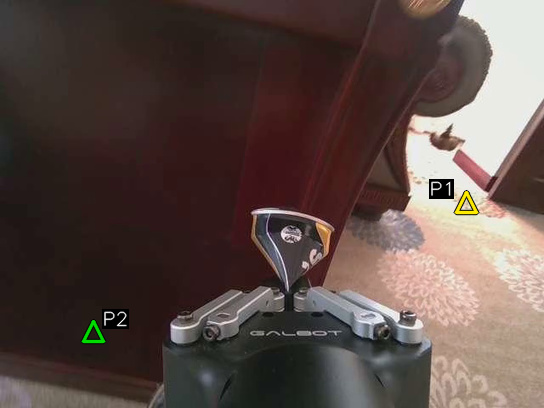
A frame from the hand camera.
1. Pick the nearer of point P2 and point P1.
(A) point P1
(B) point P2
(B)
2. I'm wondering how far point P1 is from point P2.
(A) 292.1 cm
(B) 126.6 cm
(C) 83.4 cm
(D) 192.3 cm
(D)
